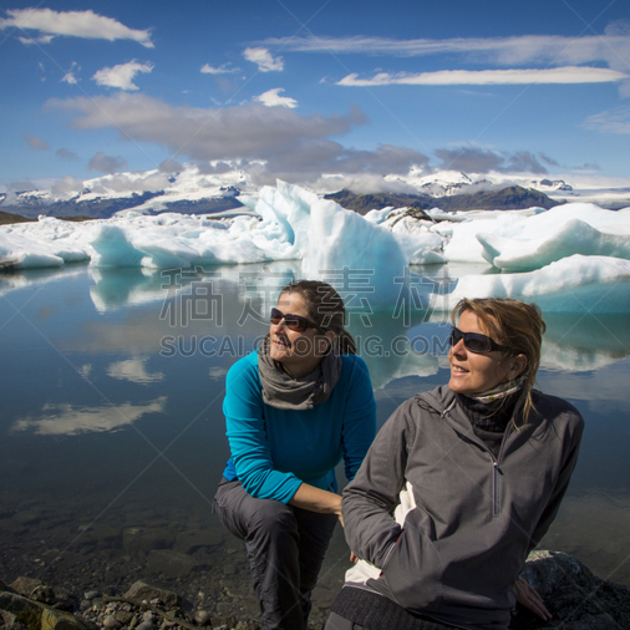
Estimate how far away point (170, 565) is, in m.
2.19
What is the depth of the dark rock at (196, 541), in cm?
233.8
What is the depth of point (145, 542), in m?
2.34
